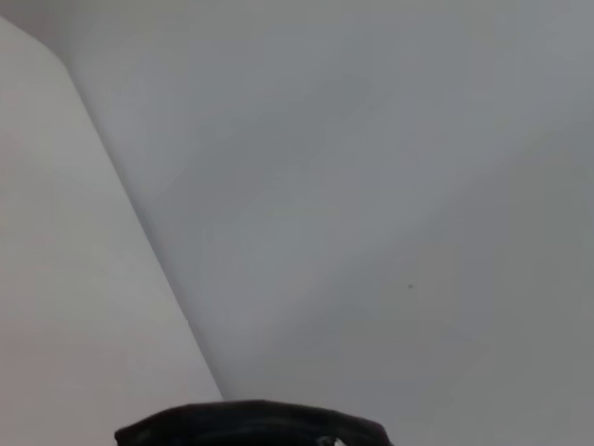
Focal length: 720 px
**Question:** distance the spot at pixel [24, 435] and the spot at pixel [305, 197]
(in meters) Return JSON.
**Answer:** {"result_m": 0.280}

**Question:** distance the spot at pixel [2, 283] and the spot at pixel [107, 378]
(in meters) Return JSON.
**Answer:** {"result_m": 0.083}

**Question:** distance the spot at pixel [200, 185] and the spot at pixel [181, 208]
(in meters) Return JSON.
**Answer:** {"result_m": 0.026}

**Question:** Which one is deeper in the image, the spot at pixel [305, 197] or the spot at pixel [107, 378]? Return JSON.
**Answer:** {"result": "spot at pixel [305, 197]"}

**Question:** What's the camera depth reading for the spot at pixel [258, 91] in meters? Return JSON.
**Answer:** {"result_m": 0.613}

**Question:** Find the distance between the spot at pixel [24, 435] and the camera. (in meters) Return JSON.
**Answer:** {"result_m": 0.347}

